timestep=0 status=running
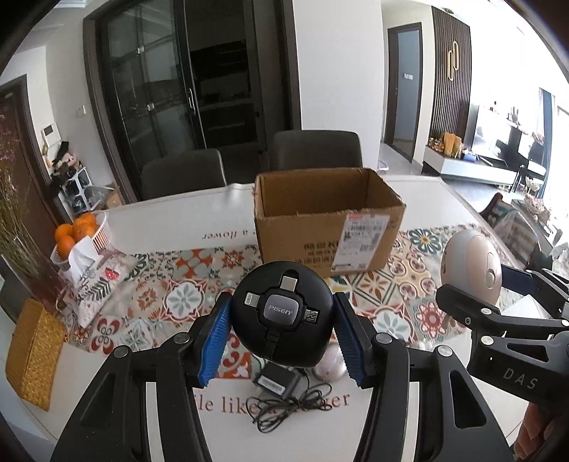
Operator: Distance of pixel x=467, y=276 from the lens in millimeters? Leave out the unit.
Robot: 106
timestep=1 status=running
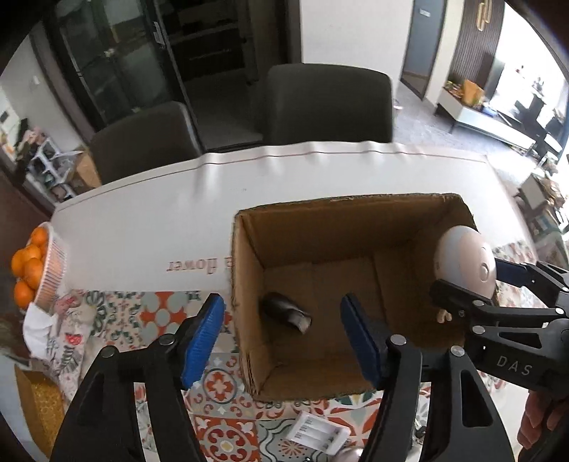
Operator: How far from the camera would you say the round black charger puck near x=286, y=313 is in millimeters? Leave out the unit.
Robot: 216
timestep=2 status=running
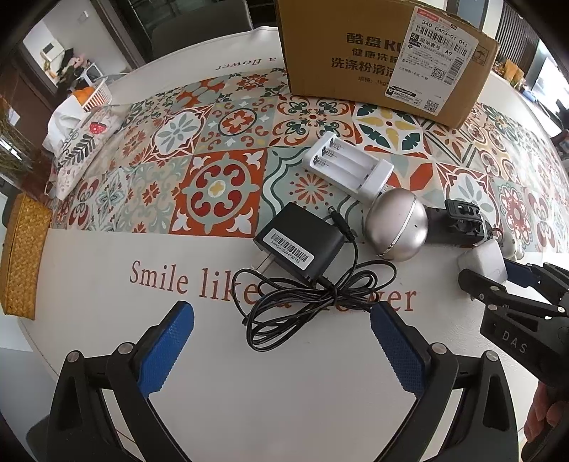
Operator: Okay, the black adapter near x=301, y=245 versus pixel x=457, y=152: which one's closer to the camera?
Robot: black adapter near x=301, y=245
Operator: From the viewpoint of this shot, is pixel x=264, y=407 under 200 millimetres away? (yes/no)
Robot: yes
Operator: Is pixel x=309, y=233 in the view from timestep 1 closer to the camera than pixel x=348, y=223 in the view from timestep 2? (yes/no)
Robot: no
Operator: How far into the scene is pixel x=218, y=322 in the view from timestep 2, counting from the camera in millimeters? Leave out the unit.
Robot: 171
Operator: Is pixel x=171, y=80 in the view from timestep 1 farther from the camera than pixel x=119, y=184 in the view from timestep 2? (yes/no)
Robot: yes
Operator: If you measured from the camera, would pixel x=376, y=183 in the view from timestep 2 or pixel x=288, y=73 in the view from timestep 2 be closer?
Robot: pixel x=376, y=183 in the view from timestep 2
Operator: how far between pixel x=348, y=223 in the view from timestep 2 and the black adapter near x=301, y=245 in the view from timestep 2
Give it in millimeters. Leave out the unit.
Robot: 59
